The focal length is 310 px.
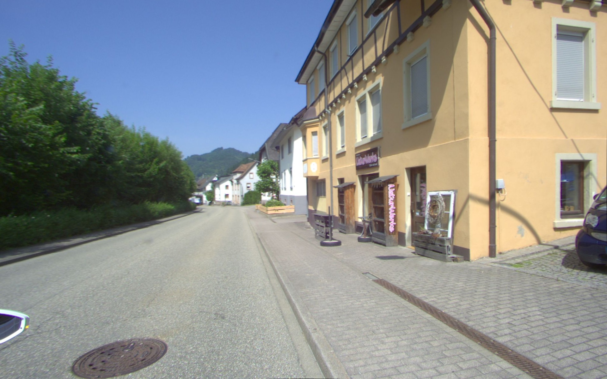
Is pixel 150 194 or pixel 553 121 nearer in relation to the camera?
pixel 553 121

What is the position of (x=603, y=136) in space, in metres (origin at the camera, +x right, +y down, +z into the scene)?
(6.51, -1.23, 6.74)

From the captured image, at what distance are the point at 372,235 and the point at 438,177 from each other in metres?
3.44

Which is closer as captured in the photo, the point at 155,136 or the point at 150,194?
the point at 150,194

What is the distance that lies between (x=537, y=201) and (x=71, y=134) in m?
22.3

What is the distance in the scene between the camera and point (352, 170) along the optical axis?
40.4ft

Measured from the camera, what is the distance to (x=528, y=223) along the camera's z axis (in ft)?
20.7

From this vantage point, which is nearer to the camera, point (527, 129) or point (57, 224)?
point (527, 129)

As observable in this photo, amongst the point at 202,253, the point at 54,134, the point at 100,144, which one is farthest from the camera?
the point at 100,144

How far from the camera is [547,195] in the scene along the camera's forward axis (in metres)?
6.40

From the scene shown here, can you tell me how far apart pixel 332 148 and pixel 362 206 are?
423 centimetres

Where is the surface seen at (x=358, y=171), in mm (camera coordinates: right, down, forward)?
(2037, -864, 11690)

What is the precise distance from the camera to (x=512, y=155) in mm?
6185

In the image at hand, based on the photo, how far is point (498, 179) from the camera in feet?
20.0

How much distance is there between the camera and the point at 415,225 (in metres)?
8.31

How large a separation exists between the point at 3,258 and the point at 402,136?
1202 centimetres

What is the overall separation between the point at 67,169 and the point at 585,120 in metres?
19.3

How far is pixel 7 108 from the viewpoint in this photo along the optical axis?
12394mm

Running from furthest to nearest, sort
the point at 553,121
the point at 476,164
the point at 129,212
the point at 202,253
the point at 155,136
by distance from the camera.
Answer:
the point at 155,136 > the point at 129,212 > the point at 202,253 > the point at 553,121 > the point at 476,164

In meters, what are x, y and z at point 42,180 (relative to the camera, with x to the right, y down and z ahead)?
(-12.30, -0.68, 14.62)

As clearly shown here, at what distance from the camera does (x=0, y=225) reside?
34.1 feet

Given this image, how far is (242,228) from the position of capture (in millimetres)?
18516

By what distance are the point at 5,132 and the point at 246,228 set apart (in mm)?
11203
